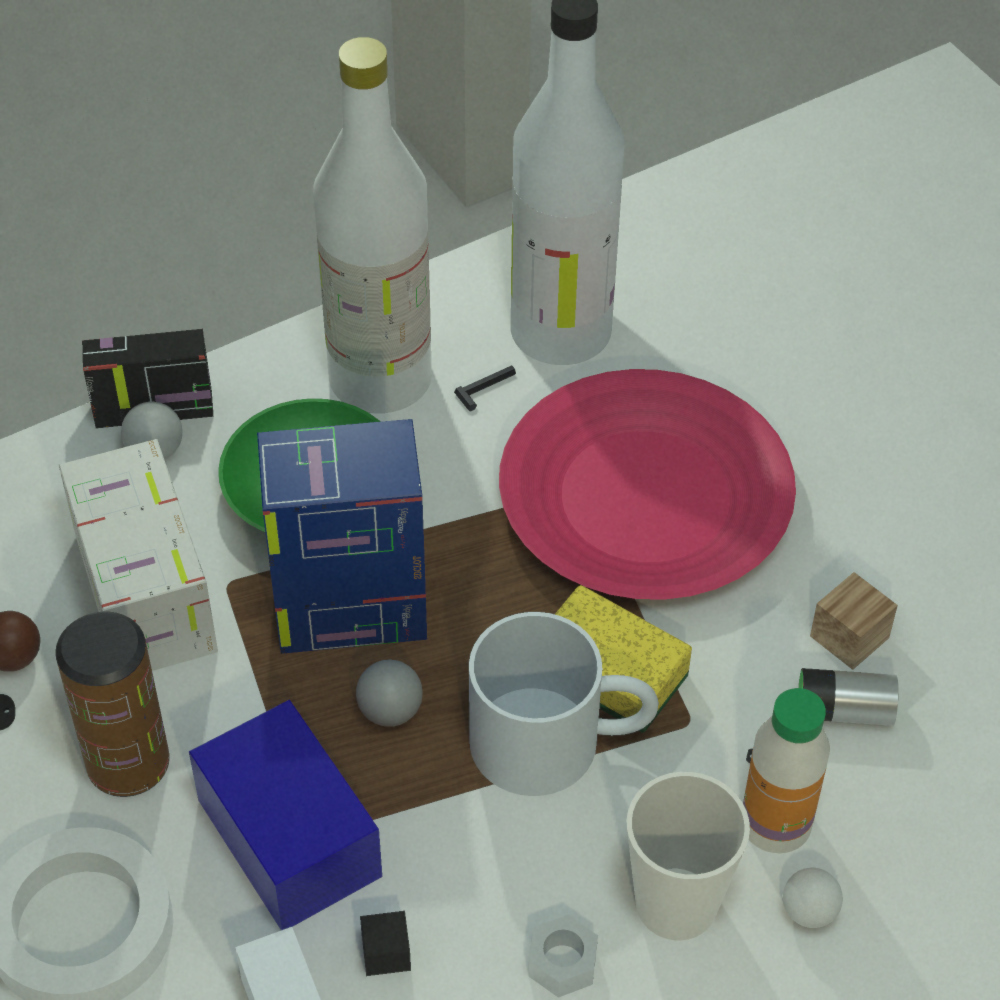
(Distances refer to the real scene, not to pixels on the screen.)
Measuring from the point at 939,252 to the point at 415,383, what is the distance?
430mm

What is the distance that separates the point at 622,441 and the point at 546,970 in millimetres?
425

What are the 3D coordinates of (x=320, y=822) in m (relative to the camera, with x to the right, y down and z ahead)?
(-0.107, 0.192, 1.287)

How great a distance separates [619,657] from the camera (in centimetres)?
139.5

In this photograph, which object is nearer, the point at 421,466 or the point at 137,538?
the point at 137,538

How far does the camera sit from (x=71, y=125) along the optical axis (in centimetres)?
301.3

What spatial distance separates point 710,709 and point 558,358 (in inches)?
12.44

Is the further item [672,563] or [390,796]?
[672,563]

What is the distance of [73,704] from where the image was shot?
4.238ft

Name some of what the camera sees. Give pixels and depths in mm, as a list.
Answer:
- plate (647, 484): 1522 mm

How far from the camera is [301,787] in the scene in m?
1.302

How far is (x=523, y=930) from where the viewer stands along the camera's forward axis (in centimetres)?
131.0

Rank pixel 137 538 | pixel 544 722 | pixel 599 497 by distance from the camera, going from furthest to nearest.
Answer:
pixel 599 497 → pixel 137 538 → pixel 544 722

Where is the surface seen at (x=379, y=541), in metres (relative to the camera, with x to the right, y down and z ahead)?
(-0.075, 0.026, 1.352)

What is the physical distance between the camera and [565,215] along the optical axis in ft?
4.851

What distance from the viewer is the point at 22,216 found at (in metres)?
2.899

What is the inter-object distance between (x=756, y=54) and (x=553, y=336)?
1.662 m

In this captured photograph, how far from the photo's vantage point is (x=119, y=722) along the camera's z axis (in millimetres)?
1297
